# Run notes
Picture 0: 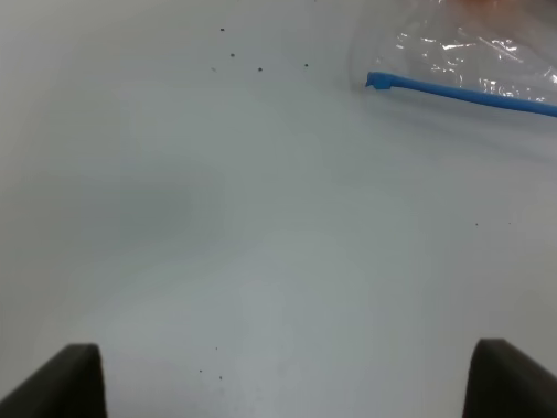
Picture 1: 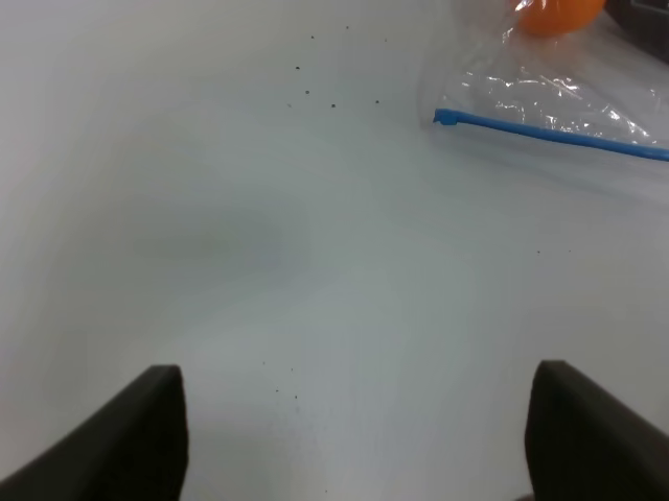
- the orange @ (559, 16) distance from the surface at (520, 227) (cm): 20
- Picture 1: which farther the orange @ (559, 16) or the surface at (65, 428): orange @ (559, 16)
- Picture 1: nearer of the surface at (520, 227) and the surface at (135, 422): surface at (135, 422)
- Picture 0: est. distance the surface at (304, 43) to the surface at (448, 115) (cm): 12
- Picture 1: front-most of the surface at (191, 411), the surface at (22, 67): surface at (191, 411)
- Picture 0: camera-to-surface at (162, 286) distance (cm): 39
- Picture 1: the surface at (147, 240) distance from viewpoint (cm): 41
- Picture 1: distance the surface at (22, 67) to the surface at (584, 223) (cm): 42
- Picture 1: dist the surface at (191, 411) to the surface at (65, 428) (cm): 7
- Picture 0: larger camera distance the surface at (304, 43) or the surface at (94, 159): surface at (304, 43)
